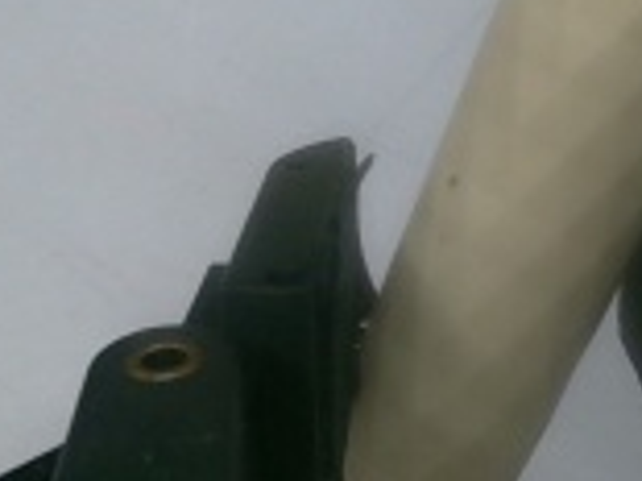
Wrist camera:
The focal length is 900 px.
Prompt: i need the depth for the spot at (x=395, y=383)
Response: 94 millimeters

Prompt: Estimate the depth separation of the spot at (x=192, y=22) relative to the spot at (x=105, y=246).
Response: 35 millimeters

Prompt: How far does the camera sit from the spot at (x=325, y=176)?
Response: 99 millimeters

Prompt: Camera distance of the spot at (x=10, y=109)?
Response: 260 millimeters

